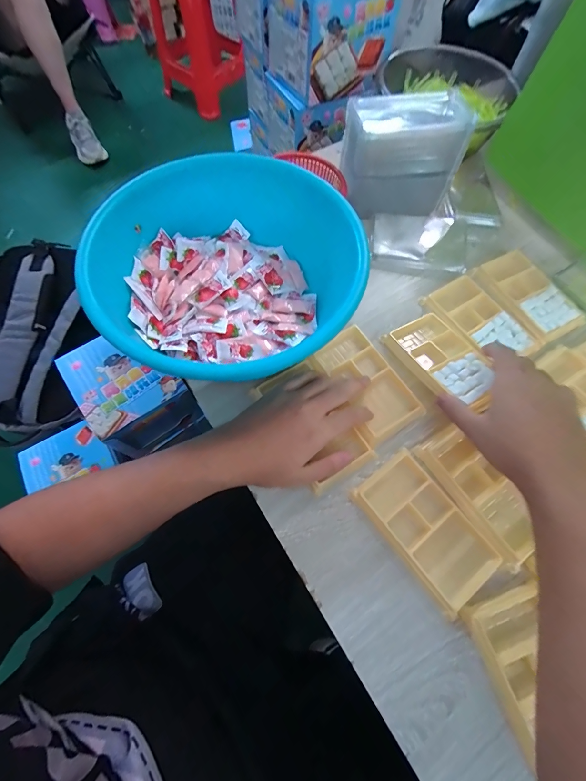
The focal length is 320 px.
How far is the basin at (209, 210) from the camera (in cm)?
36.4
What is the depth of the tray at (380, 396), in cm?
38.0
